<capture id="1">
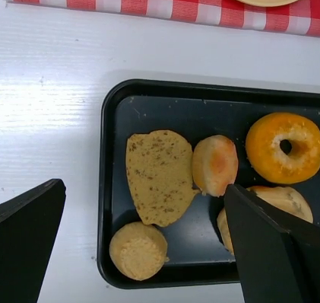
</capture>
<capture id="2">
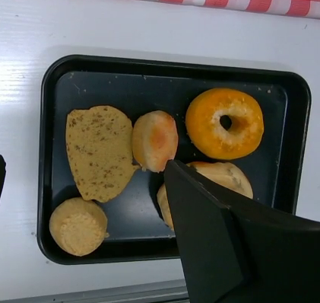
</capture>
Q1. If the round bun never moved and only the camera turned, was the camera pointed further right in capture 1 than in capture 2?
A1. No.

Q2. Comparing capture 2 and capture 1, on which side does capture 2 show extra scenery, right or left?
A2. Right.

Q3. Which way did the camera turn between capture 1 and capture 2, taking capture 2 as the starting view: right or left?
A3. Left.

